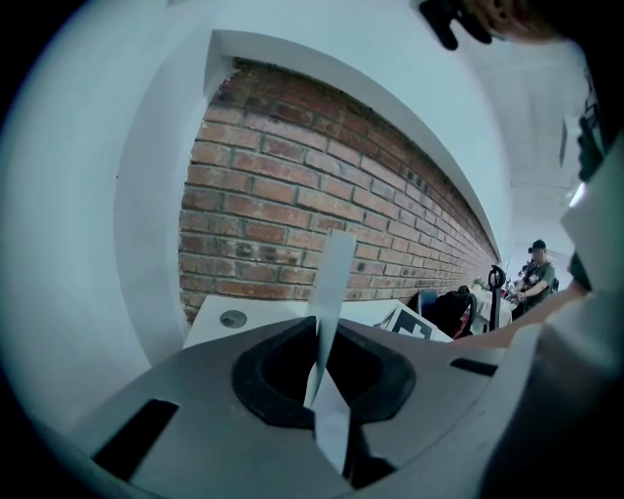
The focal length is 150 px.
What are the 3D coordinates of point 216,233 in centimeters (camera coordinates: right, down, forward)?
(-25.7, -3.9, 34.6)

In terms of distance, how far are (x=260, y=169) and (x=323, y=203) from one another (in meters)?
0.198

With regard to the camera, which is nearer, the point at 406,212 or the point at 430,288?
the point at 406,212

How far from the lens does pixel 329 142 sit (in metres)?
0.381

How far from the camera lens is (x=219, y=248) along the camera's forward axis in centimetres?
35.7

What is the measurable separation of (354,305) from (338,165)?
1.657ft

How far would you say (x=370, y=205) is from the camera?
1.584ft

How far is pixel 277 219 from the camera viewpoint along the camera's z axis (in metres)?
0.392

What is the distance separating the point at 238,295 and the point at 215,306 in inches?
2.96

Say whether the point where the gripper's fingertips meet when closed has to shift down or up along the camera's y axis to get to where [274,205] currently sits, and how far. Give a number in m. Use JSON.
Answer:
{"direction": "up", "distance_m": 0.169}

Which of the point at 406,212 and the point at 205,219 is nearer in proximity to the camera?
the point at 205,219

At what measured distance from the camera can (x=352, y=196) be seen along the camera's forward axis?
451 mm

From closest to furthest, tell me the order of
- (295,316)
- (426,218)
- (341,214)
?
(295,316), (341,214), (426,218)

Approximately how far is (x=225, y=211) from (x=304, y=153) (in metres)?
0.264

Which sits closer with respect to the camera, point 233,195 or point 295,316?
point 233,195

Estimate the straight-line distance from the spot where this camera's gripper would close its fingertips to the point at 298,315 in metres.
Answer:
0.345

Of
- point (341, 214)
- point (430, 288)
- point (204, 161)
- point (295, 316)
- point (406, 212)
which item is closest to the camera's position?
point (204, 161)

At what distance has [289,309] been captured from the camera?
429mm

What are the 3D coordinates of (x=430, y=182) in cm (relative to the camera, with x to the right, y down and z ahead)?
(55.5, -31.5, 56.6)

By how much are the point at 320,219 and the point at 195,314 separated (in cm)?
49.6

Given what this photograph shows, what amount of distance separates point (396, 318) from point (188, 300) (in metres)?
0.529

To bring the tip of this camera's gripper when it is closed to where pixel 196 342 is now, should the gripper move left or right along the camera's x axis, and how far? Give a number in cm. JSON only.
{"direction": "left", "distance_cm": 24.9}

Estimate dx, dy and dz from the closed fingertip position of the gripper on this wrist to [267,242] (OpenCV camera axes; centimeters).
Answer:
(-13.9, -7.0, 28.8)

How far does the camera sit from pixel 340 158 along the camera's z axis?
405 mm

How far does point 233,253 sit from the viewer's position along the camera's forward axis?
373mm

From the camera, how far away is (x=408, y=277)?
661 millimetres

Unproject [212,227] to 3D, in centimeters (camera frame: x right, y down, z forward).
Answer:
(-26.8, -5.4, 33.8)
